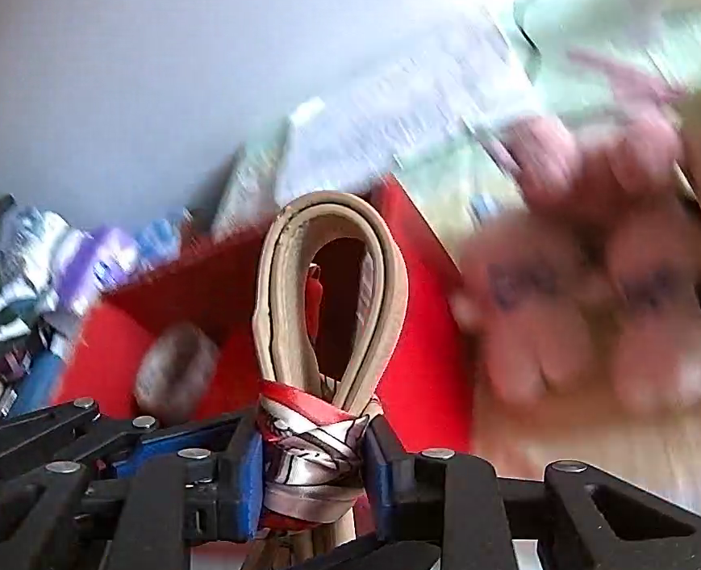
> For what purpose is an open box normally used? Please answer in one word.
Storage
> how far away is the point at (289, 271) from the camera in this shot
Seen from the camera, the point at (289, 271) lies at a depth of 0.135 m.
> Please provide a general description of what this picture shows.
A gripper holds a looped strap-like object wrapped with a patterned band, with an open container behind it and blurred items around it.
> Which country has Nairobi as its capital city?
Nairobi is the capital city of Kenya.
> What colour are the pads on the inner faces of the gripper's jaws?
Blue
